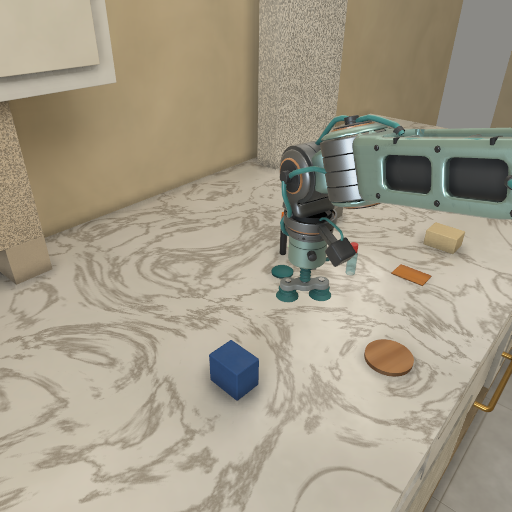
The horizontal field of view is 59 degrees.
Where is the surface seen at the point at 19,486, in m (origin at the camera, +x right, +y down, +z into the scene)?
(-0.369, 0.360, 0.709)

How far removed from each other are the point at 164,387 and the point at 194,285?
345 mm

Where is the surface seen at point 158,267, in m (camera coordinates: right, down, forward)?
(-0.268, 0.032, 1.249)

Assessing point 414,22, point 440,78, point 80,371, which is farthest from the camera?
point 440,78

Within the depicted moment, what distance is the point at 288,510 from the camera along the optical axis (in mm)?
682

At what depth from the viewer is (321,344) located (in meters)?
0.993

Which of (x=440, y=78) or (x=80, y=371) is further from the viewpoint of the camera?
(x=440, y=78)

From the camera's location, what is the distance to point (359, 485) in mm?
717

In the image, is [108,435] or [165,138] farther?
[165,138]

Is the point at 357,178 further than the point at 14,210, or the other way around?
the point at 14,210

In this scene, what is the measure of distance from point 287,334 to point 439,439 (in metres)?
0.434

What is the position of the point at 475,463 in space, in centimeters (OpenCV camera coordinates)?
(84.1, 79.5, 174.1)

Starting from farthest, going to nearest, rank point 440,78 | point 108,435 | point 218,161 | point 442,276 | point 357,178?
point 440,78 → point 218,161 → point 442,276 → point 108,435 → point 357,178

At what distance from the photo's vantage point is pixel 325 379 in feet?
2.973

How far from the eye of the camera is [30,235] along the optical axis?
1.154 metres

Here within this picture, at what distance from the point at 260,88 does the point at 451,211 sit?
1543 millimetres

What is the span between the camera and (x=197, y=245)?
4.444 ft

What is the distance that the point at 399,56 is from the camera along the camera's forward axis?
9.020 ft

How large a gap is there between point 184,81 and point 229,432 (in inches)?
48.15

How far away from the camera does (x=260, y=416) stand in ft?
2.716

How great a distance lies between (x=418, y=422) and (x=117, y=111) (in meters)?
1.208

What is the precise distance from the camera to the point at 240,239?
1389 mm

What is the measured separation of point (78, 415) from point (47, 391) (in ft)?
0.314
